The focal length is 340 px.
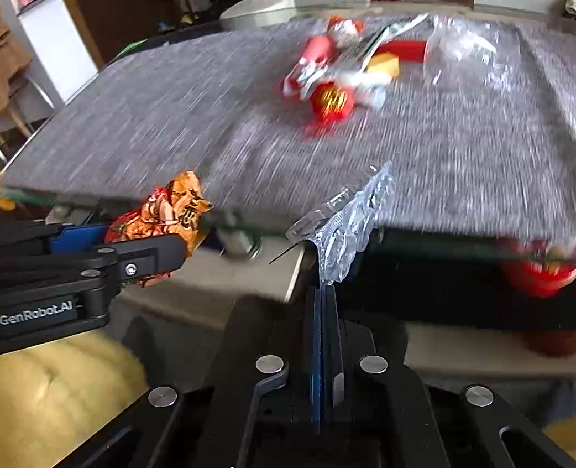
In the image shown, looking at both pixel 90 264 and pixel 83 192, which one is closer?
pixel 90 264

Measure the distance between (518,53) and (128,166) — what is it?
468mm

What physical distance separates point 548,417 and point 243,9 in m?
1.63

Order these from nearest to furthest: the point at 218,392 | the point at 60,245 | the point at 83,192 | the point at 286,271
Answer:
the point at 218,392 → the point at 60,245 → the point at 83,192 → the point at 286,271

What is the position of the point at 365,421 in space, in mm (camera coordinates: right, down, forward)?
(16, 42, 66)

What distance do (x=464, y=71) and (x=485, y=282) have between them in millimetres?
234

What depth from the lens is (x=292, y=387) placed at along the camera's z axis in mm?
75

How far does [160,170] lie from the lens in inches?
12.00

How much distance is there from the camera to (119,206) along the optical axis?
0.29m

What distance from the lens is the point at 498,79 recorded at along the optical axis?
0.27 metres

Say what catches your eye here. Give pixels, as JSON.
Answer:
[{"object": "blister pack", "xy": [355, 204]}]

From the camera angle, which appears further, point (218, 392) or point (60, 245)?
point (60, 245)

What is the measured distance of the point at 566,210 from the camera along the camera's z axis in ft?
0.56

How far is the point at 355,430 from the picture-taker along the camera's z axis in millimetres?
67

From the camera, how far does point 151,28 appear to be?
2116 millimetres

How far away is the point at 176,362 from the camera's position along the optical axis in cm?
58.8

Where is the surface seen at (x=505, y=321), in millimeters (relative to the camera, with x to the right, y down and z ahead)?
(231, 98, 303)

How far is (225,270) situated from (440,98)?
31.3 centimetres
